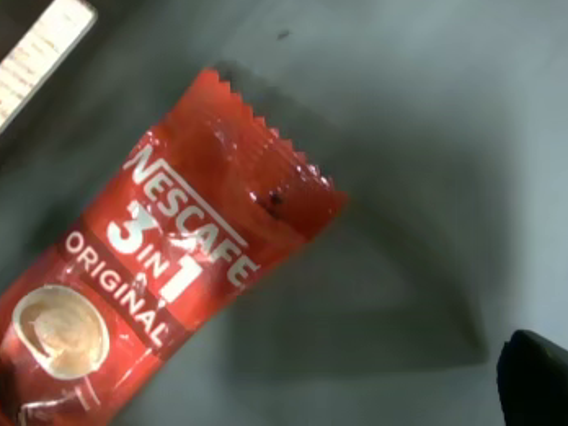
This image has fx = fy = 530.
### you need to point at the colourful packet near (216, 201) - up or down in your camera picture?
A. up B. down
A. up

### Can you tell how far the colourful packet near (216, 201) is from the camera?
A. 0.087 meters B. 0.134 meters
A. 0.087 meters

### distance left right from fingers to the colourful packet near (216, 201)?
left: 0.003 meters

